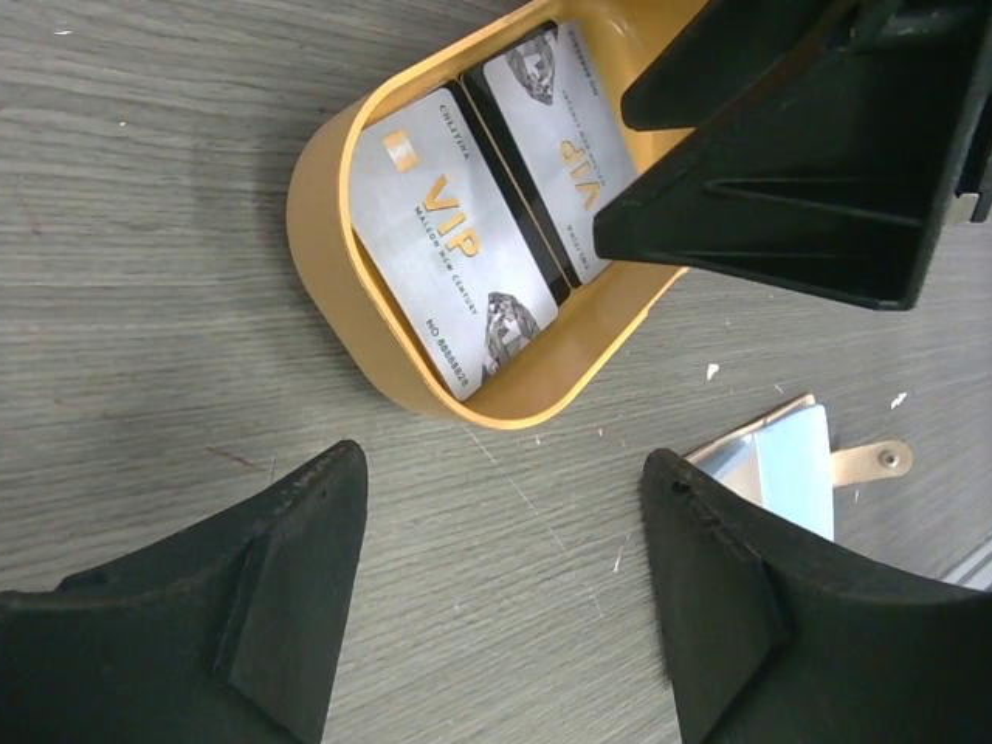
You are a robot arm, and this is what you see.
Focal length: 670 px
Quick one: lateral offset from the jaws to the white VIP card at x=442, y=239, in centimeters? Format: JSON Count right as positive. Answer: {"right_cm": -1.9}
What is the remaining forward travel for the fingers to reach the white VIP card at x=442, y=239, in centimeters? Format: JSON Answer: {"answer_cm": 8.5}
